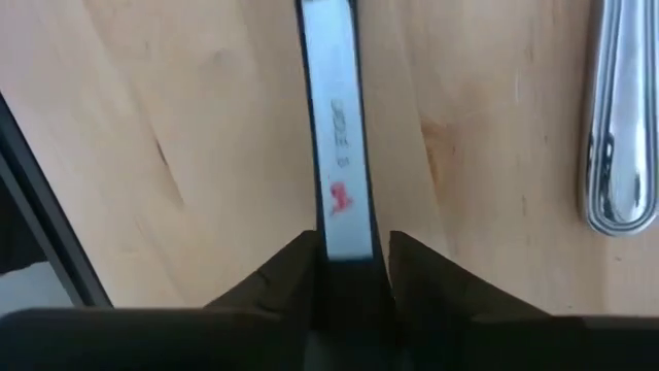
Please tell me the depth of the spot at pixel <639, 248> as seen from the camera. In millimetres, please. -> 104 millimetres
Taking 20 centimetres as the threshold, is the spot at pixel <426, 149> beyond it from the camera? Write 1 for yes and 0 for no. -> 0
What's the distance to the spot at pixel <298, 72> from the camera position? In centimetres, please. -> 10.6 centimetres
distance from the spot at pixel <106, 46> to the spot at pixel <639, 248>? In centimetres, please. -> 18.7 centimetres
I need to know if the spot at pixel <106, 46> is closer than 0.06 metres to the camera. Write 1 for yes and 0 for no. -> 0
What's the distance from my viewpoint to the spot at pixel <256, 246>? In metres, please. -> 0.126 metres
